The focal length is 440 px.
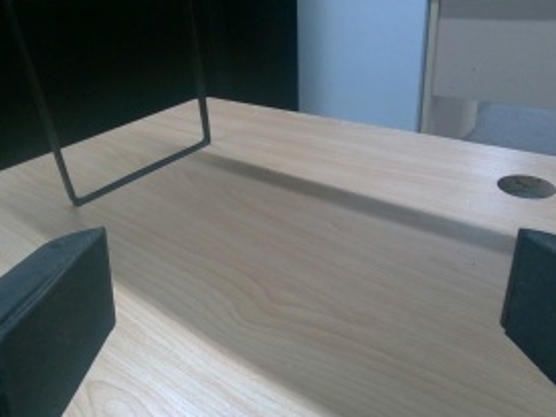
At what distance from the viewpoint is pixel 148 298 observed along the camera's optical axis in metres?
0.33

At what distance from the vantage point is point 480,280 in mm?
332

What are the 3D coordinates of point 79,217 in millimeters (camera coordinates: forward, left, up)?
(458, 210, -10)

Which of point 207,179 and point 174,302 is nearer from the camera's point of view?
point 174,302

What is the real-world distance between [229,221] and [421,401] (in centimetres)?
24.1

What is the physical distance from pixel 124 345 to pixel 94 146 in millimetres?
441

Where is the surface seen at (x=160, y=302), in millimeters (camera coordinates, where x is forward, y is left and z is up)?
(330, 89, -72)

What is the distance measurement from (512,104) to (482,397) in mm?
1531

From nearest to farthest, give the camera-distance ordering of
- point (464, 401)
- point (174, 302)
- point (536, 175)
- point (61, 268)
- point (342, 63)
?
point (61, 268)
point (464, 401)
point (174, 302)
point (536, 175)
point (342, 63)

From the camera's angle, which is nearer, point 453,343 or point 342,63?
point 453,343

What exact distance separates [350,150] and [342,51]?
1.43m

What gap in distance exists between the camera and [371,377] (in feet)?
0.85

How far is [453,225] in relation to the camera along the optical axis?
40.0 cm

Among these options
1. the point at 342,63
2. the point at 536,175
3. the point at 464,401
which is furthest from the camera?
the point at 342,63

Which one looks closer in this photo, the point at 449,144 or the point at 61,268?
the point at 61,268

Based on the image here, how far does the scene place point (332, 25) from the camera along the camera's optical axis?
1.83 m

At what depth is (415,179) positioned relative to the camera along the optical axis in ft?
1.59

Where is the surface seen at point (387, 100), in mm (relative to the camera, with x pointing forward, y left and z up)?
(1818, -446, 442)

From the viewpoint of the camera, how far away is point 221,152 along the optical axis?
1.956 feet

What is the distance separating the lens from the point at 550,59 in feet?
4.59

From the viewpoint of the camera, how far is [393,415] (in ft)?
0.78

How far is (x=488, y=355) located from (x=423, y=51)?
62.04 inches

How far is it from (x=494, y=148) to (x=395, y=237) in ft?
0.83
